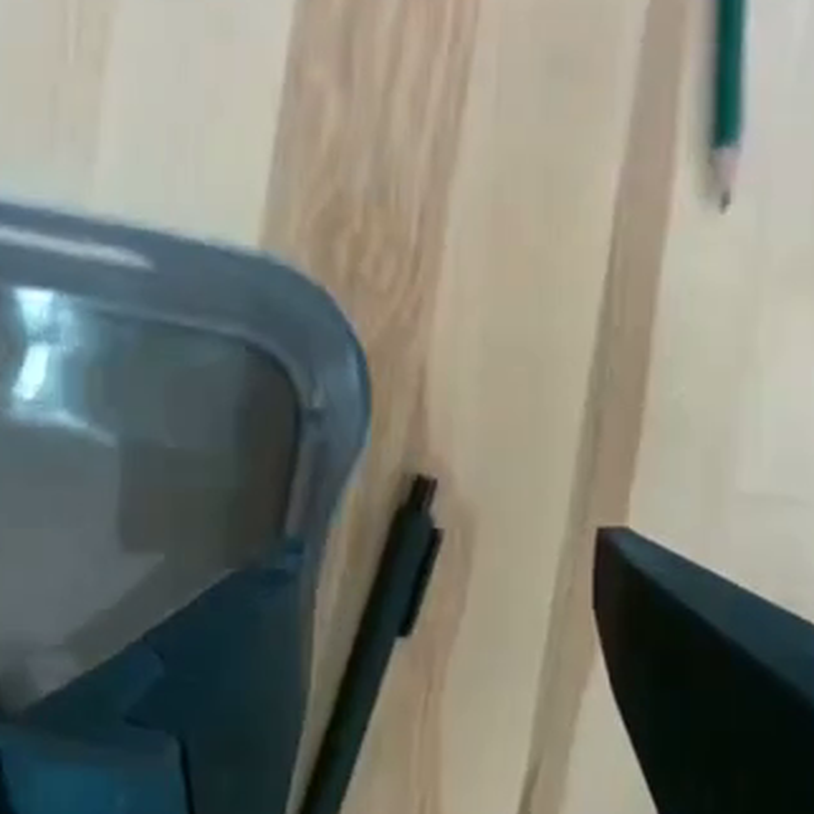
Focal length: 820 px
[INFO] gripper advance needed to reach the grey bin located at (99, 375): 102 mm
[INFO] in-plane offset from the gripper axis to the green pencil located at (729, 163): 86 mm right, 48 mm up
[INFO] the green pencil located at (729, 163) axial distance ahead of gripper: 136 mm
